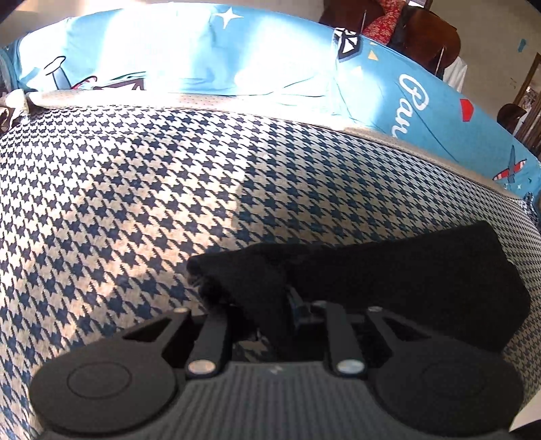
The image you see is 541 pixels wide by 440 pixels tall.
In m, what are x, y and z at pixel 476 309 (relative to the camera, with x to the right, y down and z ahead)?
(0.240, 0.090, 0.221)

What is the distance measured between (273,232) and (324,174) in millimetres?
117

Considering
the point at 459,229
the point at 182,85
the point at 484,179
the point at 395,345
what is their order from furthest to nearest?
the point at 484,179 → the point at 182,85 → the point at 459,229 → the point at 395,345

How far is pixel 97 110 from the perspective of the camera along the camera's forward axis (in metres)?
0.29

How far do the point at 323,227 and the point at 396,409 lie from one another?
0.22m

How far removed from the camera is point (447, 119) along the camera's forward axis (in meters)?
0.41

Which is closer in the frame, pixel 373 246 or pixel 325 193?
pixel 373 246

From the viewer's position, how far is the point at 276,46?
322 mm

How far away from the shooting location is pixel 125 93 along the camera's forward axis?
1.014ft

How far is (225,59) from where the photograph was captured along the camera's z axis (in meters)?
0.33

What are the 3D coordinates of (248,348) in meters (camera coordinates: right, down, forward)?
(-0.019, 0.079, 0.161)

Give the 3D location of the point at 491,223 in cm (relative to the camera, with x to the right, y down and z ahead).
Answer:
(45.6, -2.2, 38.7)

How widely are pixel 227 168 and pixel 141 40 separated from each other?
29.3 centimetres

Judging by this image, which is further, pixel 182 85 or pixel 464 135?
pixel 464 135

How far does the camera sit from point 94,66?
27.9cm

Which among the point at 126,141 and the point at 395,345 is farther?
the point at 126,141

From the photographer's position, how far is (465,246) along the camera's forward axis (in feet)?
0.91

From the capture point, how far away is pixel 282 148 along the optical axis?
32.3 cm

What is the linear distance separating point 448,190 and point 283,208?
0.34 metres

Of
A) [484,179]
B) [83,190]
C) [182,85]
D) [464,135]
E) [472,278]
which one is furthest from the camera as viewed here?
[484,179]

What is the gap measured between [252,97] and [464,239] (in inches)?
15.43

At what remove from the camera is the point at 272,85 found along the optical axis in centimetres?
36.1

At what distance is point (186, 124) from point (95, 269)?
23.0 centimetres
